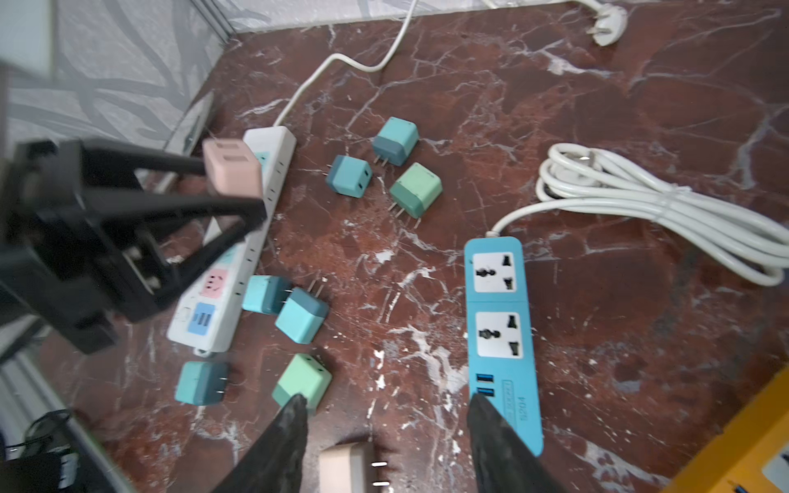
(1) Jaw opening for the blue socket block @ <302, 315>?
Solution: About 4.5cm.
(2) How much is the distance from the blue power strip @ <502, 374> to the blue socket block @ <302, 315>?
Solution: About 20.0cm.
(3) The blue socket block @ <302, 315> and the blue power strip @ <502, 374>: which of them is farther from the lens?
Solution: The blue socket block.
